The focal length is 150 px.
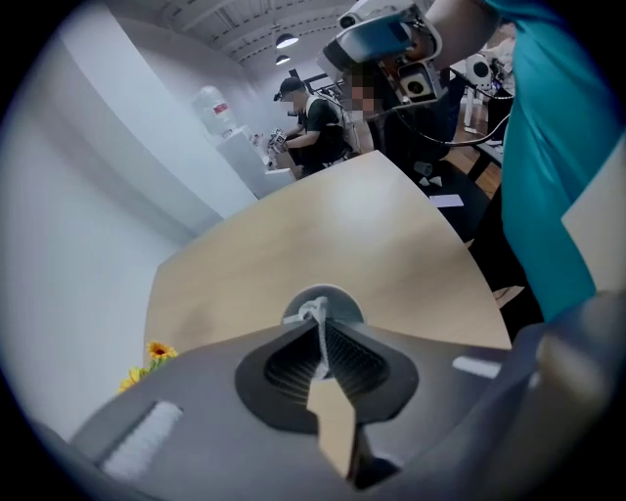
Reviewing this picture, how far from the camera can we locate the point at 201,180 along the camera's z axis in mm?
689

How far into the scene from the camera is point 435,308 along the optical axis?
145 millimetres

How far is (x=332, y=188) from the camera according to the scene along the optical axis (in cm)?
30.4

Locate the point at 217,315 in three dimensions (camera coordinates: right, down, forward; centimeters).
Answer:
(-20.4, 13.8, 26.0)

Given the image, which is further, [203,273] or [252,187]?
[252,187]

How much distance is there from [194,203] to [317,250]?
33.20 inches

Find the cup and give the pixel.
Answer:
(347, 302)

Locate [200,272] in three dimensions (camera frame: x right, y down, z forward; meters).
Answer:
(-0.324, 0.065, 0.350)

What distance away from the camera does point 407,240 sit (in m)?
0.198

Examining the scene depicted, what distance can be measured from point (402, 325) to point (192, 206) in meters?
1.024

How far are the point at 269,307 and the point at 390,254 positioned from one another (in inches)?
8.08

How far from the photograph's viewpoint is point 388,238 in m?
0.210

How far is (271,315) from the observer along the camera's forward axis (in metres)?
0.220

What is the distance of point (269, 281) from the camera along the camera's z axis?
0.252m

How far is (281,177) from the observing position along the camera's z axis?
1.469 m

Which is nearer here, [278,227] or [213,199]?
[278,227]

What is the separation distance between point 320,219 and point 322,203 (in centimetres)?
4.4

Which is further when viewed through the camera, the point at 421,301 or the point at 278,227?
the point at 278,227
